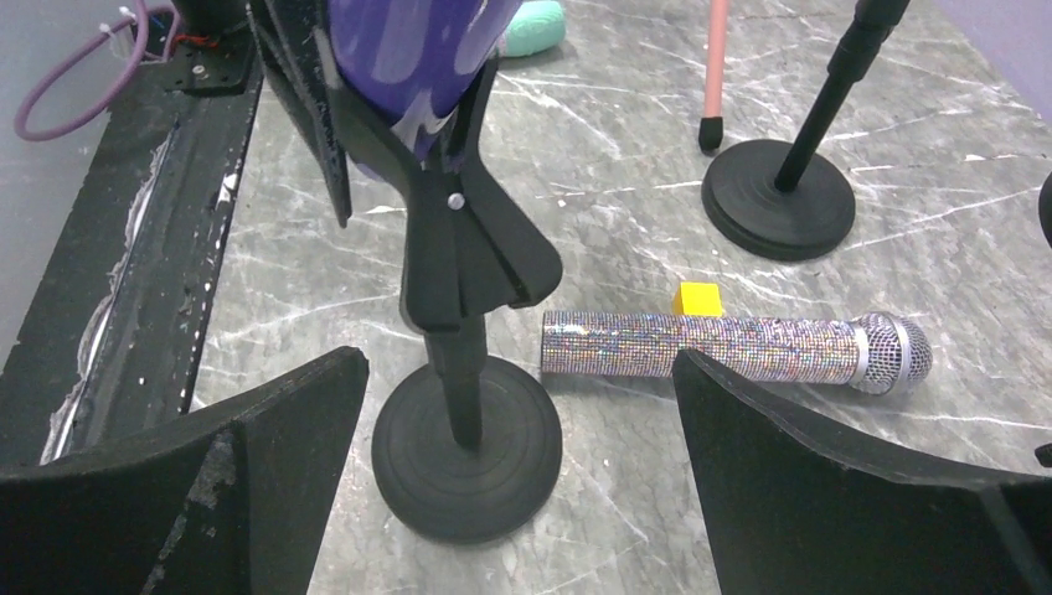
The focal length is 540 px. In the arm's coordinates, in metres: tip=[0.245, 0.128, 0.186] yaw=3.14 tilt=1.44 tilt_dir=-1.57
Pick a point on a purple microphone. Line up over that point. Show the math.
Purple microphone: pixel (414, 46)
Where the gripper would land: (525, 500)
Gap right in the image ≈ -0.023 m
Gap up in the image ≈ 0.053 m
Image right, in the arm's axes = (cos(yaw), sin(yaw)) = (cos(3.14), sin(3.14)) = (-1.000, 0.002)
Image up, in the arm's axes = (-sin(yaw), cos(yaw)) = (-0.002, -1.000)
Move = gap right × image right + gap up × image up = -0.023 × (-1.000, 0.002) + 0.053 × (-0.002, -1.000) = (0.023, -0.053) m
Target = tip + move = (0.245, 0.128) + (0.023, -0.053) = (0.268, 0.075) m
Length of the move = √(0.023² + (-0.053)²) = 0.058 m
Lined up before the move (within 0.02 m)? 0.058 ≥ 0.02, so no
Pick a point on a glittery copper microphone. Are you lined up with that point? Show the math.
Glittery copper microphone: pixel (867, 352)
Where the gripper would land: (525, 500)
Gap right in the image ≈ 0.199 m
Gap up in the image ≈ 0.074 m
Image right, in the arm's axes = (cos(yaw), sin(yaw)) = (cos(3.14), sin(3.14)) = (-1.000, 0.002)
Image up, in the arm's axes = (-sin(yaw), cos(yaw)) = (-0.002, -1.000)
Move = gap right × image right + gap up × image up = 0.199 × (-1.000, 0.002) + 0.074 × (-0.002, -1.000) = (-0.199, -0.074) m
Target = tip + move = (0.245, 0.128) + (-0.199, -0.074) = (0.046, 0.054) m
Length of the move = √((-0.199)² + (-0.074)²) = 0.212 m
Lined up (within 0.02 m)? 0.212 ≥ 0.02, so no
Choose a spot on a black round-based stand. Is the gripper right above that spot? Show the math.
Black round-based stand: pixel (465, 495)
Where the gripper would land: (525, 500)
Gap right in the image ≈ -0.033 m
Gap up in the image ≈ 0.002 m
Image right, in the arm's axes = (cos(yaw), sin(yaw)) = (cos(3.14), sin(3.14)) = (-1.000, 0.002)
Image up, in the arm's axes = (-sin(yaw), cos(yaw)) = (-0.002, -1.000)
Move = gap right × image right + gap up × image up = -0.033 × (-1.000, 0.002) + 0.002 × (-0.002, -1.000) = (0.033, -0.002) m
Target = tip + move = (0.245, 0.128) + (0.033, -0.002) = (0.278, 0.126) m
Length of the move = √(0.033² + (-0.002)²) = 0.033 m
Lined up (within 0.02 m)? 0.033 ≥ 0.02, so no
